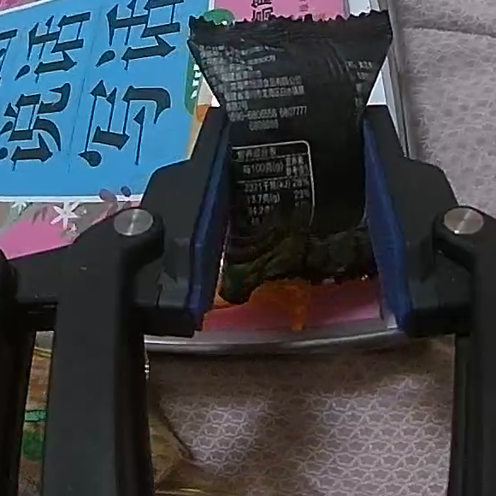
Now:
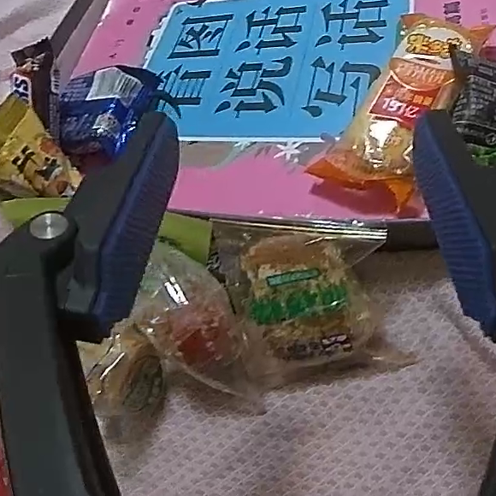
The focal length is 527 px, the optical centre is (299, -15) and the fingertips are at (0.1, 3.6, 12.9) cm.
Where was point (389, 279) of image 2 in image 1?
[193, 390]
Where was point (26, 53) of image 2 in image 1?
out of view
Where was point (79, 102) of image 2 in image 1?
out of view
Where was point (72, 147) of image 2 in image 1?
out of view
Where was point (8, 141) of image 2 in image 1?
out of view
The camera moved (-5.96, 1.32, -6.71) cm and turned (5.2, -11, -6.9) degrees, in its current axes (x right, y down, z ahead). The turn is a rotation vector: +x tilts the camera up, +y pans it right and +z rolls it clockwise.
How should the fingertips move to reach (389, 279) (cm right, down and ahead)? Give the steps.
Same point in image 1: (193, 390)
Lens distortion: too large to triangulate
Estimated depth ≈ 18.0 cm
Right of the camera ≈ 3.5 cm
Down from the camera ≈ 11.4 cm
Offset = (right, down, depth) − fingertips = (3.5, 11.4, 18.0) − (0.1, 3.6, 12.9) = (3.4, 7.8, 5.1) cm
Between the fingers? no
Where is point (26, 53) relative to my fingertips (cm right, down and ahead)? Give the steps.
Same point in image 1: out of view, so can't triangulate
Estimated depth ≈ 27.2 cm
Right of the camera ≈ -15.7 cm
Down from the camera ≈ 3.9 cm
Offset = (right, down, depth) − fingertips = (-15.7, 3.9, 27.2) − (0.1, 3.6, 12.9) = (-15.8, 0.3, 14.3) cm
Between the fingers? no
